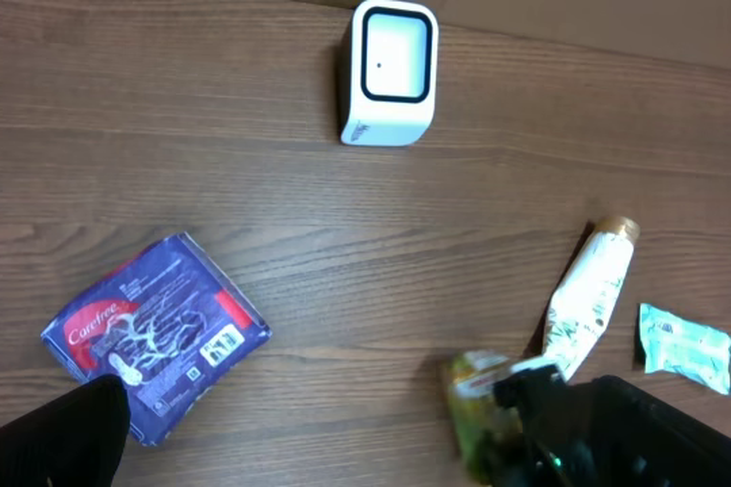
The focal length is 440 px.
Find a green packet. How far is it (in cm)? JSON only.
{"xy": [688, 349], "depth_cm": 54.6}
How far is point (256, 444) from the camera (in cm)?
40.9
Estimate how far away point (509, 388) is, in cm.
36.0
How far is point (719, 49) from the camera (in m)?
0.69
